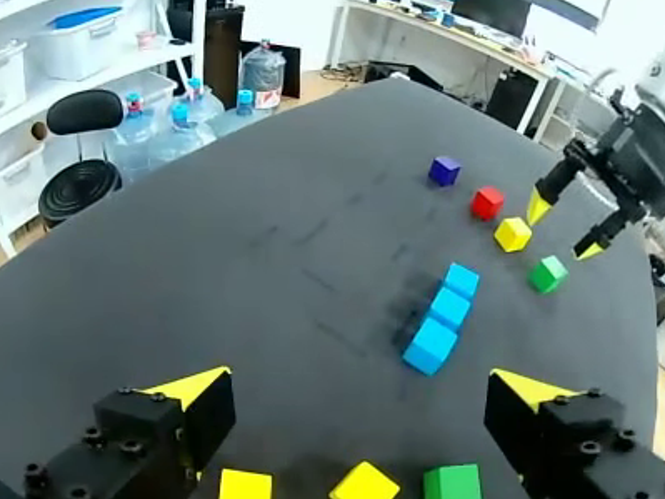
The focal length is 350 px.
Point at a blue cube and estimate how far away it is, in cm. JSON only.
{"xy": [430, 347], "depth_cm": 26.1}
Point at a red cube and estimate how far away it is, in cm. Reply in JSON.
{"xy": [485, 204], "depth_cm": 43.4}
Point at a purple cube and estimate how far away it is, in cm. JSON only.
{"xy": [445, 171], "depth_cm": 46.5}
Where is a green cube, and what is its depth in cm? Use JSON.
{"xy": [452, 488], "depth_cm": 18.5}
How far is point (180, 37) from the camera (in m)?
1.403
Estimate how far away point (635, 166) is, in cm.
25.0
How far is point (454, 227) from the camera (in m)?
0.422
